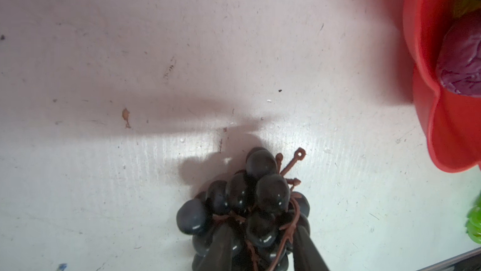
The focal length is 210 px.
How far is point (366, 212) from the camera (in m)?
0.217
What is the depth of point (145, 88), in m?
0.115
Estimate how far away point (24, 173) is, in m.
0.111
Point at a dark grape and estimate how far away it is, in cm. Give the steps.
Position in the image: (262, 190)
Edges: (255, 193), (289, 194)
Size in pixels = √((289 - 255)² + (194 - 193)²) = 34 px
Physical size ≈ 1.7 cm
Depth = focal length × physical size / size in pixels = 210 × 1.7 / 34 = 10.5 cm
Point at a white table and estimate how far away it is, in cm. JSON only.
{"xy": [90, 67], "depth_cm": 10.4}
